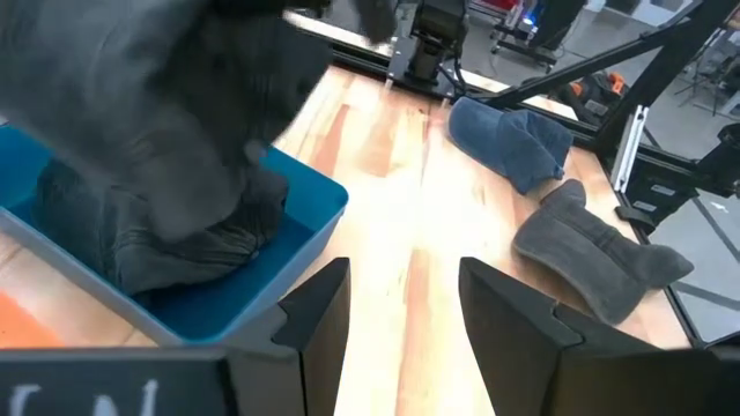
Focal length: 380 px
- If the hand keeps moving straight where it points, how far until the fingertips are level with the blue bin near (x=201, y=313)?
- 0.158 metres
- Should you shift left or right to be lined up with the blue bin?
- left
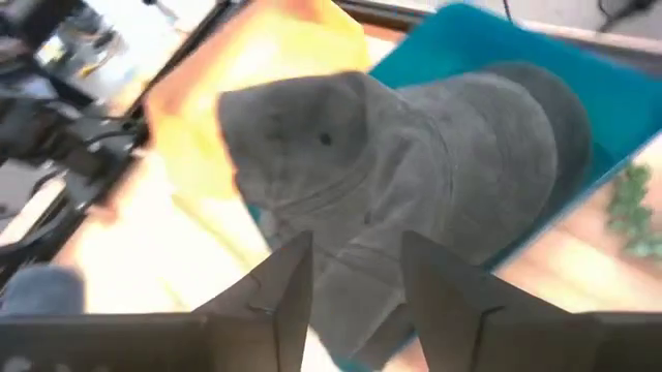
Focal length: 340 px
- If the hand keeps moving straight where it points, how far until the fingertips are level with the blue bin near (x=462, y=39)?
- 0.225 metres
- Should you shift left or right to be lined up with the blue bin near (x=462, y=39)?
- right
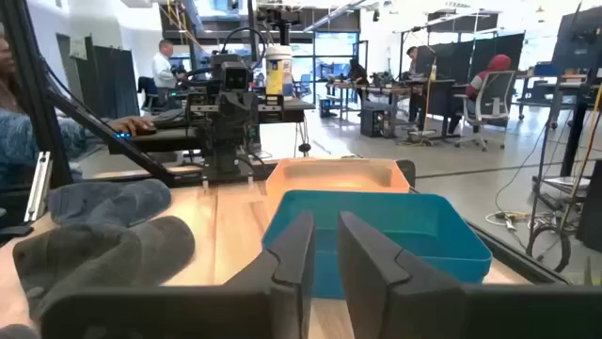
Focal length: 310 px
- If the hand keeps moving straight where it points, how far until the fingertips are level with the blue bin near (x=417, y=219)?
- 0.330 metres
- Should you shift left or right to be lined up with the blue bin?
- right
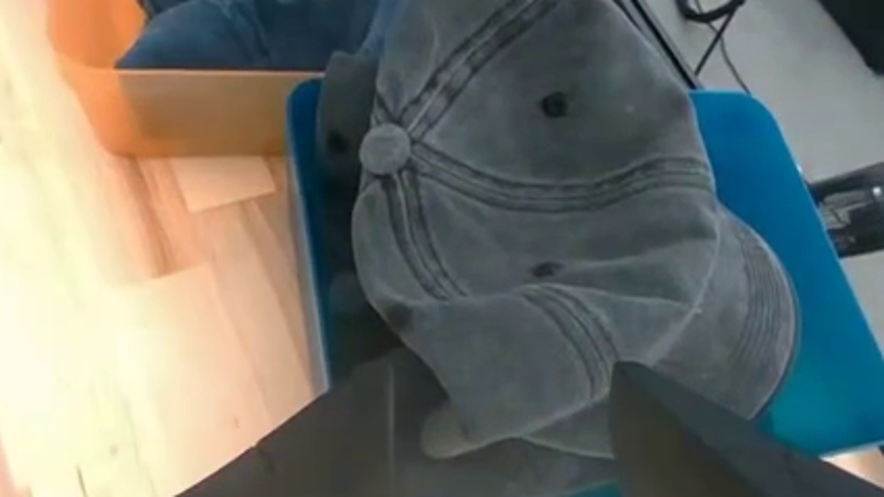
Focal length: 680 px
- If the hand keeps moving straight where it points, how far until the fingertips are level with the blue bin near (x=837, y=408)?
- 0.182 metres
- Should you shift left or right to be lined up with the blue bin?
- right
